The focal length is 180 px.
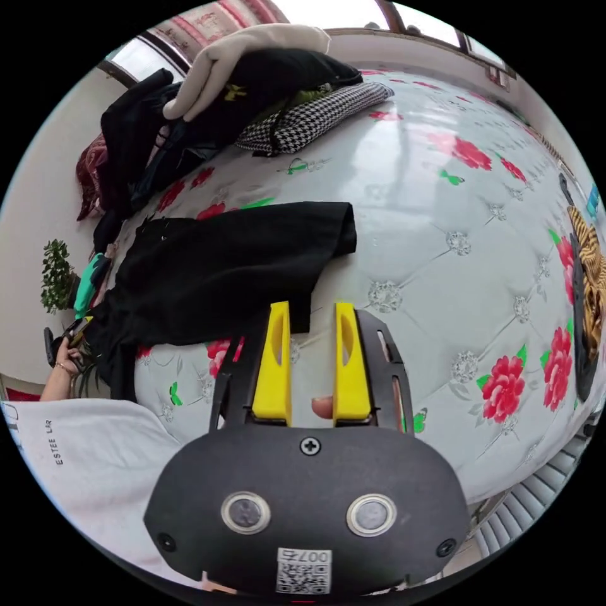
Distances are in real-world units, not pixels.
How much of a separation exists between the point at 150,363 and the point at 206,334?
0.587 ft

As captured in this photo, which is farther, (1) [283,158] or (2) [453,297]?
(1) [283,158]

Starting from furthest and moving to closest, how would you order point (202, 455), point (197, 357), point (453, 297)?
point (197, 357)
point (453, 297)
point (202, 455)

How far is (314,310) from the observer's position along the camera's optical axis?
19.0cm

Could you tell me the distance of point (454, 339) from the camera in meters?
0.144

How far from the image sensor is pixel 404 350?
0.519ft

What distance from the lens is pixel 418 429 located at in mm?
135

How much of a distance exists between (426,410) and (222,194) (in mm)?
474

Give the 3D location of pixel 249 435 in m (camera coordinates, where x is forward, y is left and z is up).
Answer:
(0.047, 0.018, -0.040)

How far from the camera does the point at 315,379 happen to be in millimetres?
172

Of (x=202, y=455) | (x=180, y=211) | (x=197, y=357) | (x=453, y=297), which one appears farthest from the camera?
(x=180, y=211)

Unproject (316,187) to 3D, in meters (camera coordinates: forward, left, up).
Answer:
(0.231, -0.018, 0.183)

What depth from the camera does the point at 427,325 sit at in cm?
15.7

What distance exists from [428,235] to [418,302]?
0.088m

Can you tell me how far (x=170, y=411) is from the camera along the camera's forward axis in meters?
0.215

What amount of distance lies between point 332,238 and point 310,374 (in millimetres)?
144

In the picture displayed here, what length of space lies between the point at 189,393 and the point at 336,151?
0.469 meters

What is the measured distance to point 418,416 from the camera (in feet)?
0.455

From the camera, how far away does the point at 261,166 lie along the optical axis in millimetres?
287

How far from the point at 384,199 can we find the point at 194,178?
52.1 cm

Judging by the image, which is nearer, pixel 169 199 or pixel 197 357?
pixel 197 357

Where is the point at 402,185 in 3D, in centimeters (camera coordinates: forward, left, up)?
(19.5, -14.1, 17.7)

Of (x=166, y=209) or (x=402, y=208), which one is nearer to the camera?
(x=402, y=208)
